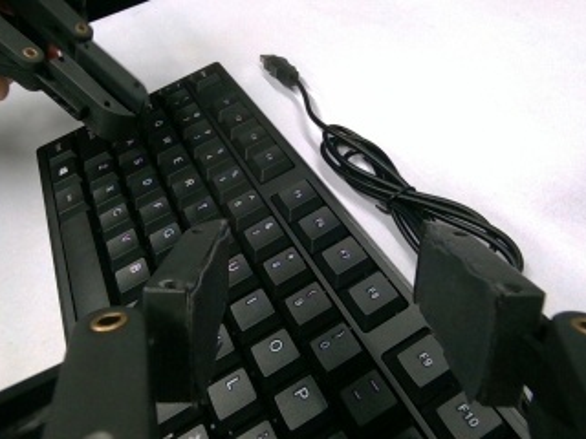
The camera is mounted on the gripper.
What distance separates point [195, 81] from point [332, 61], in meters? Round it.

0.10 m.

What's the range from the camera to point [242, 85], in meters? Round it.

0.28 m.

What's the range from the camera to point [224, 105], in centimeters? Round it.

23 cm.

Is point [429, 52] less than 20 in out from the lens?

Yep.

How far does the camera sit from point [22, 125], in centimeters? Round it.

29 cm.

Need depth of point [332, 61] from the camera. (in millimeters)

277 mm.

